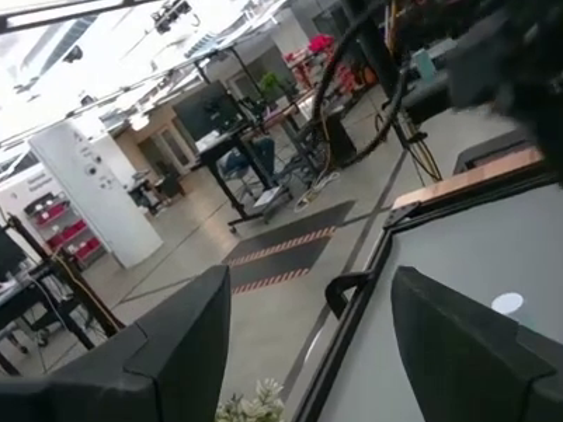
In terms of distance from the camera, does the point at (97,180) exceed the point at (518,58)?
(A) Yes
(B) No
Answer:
(A)
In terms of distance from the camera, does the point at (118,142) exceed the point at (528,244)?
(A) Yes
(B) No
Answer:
(A)
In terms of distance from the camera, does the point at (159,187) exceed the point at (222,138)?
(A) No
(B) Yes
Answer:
(B)
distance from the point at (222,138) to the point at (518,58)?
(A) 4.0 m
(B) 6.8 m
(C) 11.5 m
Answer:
(A)
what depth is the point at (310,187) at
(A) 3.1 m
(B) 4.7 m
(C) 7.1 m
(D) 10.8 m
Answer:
(B)
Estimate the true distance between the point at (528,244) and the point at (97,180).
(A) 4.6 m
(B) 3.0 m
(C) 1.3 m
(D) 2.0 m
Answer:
(A)
